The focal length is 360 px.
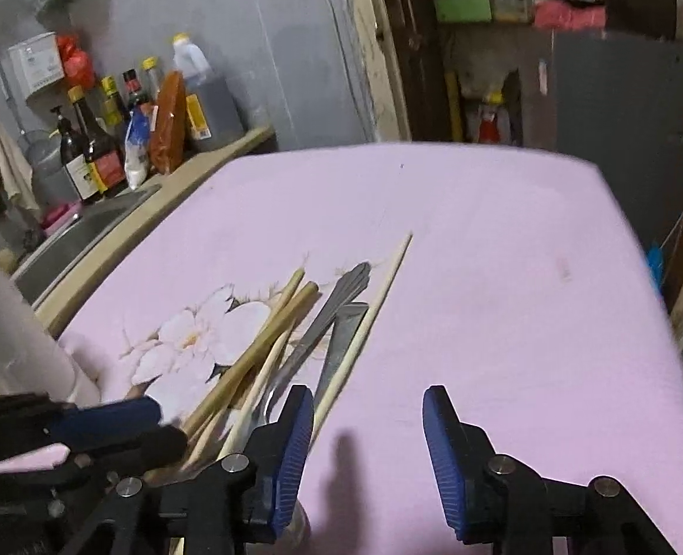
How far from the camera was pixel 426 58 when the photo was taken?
41.12 inches

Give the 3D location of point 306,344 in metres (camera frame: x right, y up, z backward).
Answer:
(-0.019, -0.036, -0.197)

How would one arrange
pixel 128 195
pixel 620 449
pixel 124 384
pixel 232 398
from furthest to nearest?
1. pixel 128 195
2. pixel 124 384
3. pixel 232 398
4. pixel 620 449

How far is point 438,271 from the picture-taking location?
0.216m

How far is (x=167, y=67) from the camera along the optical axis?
0.643m

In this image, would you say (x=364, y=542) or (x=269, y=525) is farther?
(x=364, y=542)

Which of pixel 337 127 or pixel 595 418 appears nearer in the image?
pixel 595 418

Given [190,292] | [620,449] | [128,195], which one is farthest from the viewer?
[128,195]

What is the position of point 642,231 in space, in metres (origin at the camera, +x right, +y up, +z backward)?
(0.924, 0.165, -0.829)

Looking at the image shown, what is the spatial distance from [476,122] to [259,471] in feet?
5.659

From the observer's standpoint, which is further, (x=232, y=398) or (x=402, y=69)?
(x=402, y=69)

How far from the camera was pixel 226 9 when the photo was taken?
52.8 centimetres

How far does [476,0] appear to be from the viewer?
1167mm

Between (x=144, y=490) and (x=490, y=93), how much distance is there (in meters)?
1.888

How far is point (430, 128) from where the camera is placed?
957 mm

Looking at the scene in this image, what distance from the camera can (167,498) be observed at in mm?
64

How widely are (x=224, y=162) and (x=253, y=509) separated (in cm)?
58.7

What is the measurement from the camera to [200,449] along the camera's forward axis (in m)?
0.156

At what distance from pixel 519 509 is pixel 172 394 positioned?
0.190 metres

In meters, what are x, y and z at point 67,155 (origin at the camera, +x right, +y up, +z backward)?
(-0.632, 0.293, -0.622)

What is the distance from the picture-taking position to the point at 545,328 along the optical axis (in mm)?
160

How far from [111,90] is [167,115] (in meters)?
0.291

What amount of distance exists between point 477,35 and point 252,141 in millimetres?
1443
